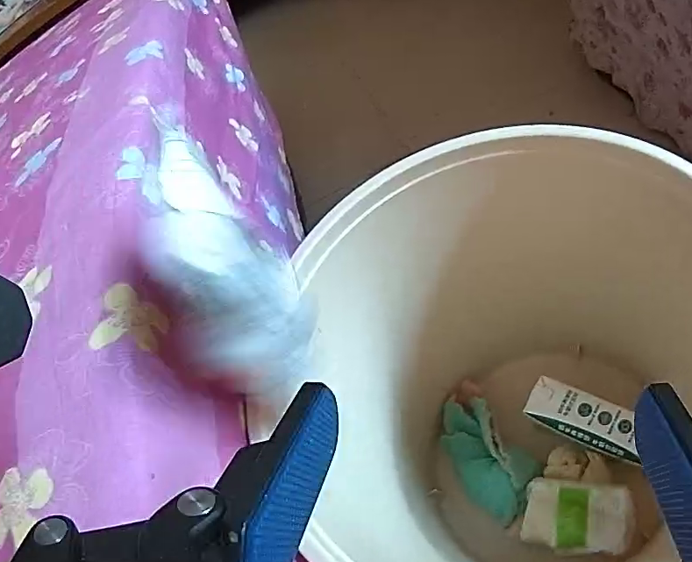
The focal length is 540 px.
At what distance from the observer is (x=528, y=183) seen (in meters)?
0.304

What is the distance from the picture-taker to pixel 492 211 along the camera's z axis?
326 mm

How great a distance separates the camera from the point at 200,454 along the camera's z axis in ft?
0.628

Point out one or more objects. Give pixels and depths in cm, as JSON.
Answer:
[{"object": "small carton", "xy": [579, 413], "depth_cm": 37.8}, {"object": "pack", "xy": [574, 515], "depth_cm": 33.7}, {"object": "teal scrap", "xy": [481, 453], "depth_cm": 41.2}, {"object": "table", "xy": [61, 178], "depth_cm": 29.5}]

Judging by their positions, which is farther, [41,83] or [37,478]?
[41,83]

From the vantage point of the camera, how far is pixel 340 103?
40.50 inches

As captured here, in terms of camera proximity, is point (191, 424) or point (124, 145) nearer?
point (191, 424)

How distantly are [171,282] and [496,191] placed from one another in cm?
19.9

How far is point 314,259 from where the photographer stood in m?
0.300

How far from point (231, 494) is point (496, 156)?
260mm

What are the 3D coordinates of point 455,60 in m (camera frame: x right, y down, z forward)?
(0.202, -0.435, 0.987)

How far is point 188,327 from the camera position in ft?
0.703

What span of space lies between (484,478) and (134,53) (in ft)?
1.437

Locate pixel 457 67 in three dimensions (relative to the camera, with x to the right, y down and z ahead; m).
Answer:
(0.202, -0.411, 0.969)

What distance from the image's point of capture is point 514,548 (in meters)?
0.374

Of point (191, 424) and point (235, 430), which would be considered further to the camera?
point (235, 430)

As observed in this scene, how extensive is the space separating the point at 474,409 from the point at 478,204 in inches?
7.37

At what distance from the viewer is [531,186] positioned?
0.305m
